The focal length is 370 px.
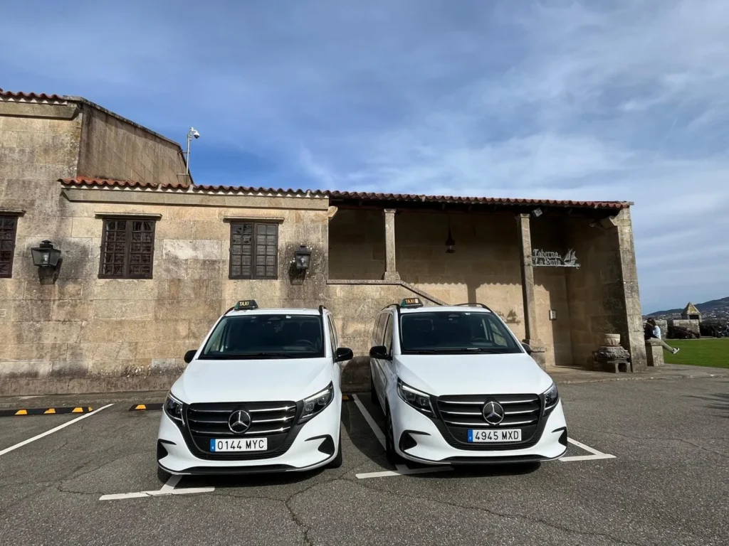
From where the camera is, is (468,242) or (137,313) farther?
(468,242)

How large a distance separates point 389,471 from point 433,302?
5914 mm

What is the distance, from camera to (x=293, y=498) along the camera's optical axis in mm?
3348

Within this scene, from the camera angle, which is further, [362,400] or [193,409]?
[362,400]

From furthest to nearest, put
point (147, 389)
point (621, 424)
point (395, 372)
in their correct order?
point (147, 389) → point (621, 424) → point (395, 372)

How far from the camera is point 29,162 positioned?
9.25m

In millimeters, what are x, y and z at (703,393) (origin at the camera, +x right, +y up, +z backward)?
(6964, -2477, -7676)

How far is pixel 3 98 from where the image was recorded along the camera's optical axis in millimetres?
9344

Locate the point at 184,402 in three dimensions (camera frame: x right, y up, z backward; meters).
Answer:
(-1.68, -1.21, -3.49)

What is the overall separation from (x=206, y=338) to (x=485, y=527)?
3.71m

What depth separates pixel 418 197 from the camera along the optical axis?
1027 cm

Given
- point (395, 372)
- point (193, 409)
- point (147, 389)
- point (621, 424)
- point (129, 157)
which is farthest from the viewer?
point (129, 157)

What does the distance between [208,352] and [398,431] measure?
8.18ft

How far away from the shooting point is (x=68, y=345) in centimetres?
875

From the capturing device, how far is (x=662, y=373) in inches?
405

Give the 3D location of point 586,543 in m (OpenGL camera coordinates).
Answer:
(1.56, -1.90, -2.62)

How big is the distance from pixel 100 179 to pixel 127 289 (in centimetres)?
295

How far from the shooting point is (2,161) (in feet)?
30.2

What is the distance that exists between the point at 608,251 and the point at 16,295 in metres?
16.1

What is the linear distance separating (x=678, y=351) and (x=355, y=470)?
1868 cm

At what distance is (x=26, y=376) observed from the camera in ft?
28.0

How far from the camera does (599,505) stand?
3.15 meters

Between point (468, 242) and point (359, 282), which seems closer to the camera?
point (359, 282)
